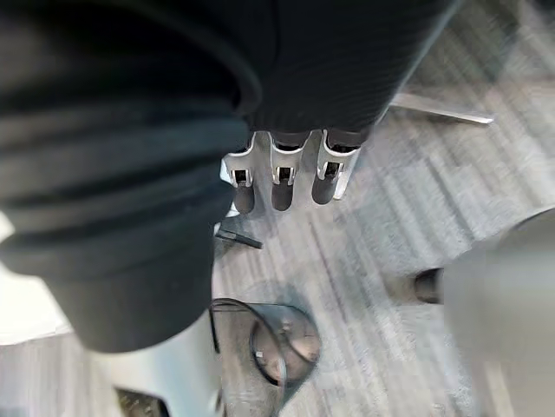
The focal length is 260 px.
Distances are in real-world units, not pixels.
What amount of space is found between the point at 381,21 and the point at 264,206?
2.337 feet

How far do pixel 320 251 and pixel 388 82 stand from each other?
1.970ft

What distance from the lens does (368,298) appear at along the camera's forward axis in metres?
0.568

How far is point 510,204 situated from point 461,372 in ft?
1.037

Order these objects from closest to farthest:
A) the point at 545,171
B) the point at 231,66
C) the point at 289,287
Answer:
the point at 231,66
the point at 545,171
the point at 289,287

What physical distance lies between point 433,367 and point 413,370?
1.43 inches

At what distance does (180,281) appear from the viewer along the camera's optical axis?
62 millimetres

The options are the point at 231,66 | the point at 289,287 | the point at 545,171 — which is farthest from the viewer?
the point at 289,287

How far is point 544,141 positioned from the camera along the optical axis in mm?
460

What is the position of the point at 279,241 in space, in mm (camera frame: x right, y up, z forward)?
(26, -57, 714)

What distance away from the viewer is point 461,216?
19.89 inches

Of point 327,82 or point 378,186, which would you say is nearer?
point 327,82

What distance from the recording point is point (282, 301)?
0.675 m

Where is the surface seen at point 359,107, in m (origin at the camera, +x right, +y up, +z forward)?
(0.024, 0.030, 0.070)

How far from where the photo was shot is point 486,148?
1.647 feet

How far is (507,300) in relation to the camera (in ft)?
0.529

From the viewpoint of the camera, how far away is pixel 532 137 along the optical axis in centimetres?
46.9

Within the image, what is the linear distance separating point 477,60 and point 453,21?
0.375 feet

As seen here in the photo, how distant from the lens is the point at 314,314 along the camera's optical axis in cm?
62.5

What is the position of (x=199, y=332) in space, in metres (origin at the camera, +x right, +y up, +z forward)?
(-0.019, -0.030, 0.070)

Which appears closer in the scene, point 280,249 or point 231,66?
point 231,66

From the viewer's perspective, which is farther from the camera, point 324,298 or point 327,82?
point 324,298

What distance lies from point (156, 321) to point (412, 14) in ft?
0.266
